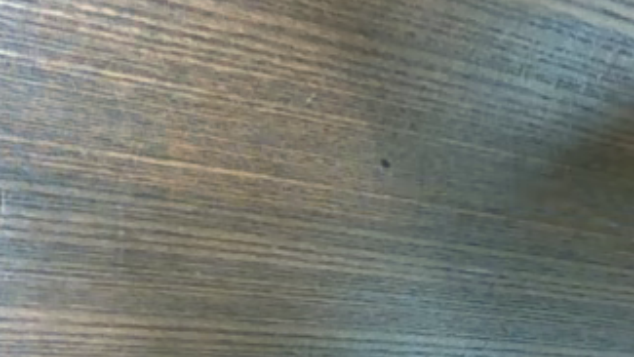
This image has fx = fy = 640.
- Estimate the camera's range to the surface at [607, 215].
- 15.0 centimeters.
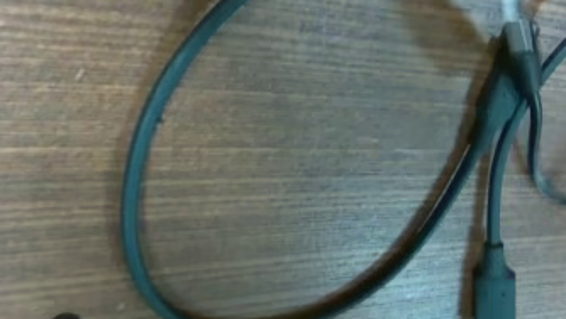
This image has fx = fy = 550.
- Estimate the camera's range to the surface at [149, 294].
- 14.5 centimeters.
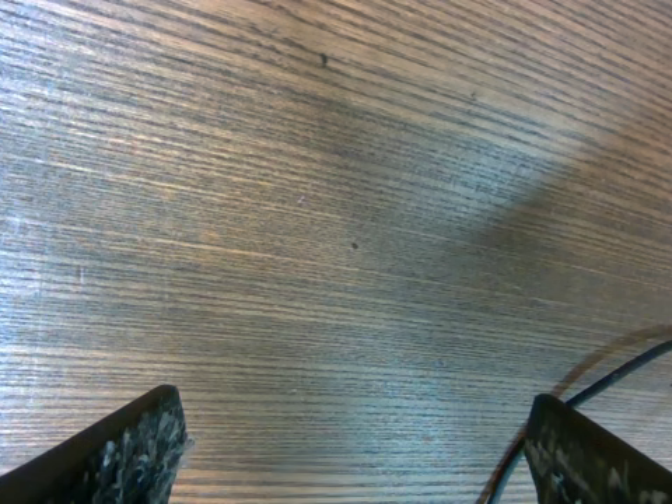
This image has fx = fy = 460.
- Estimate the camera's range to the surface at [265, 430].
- 14.9 centimeters.
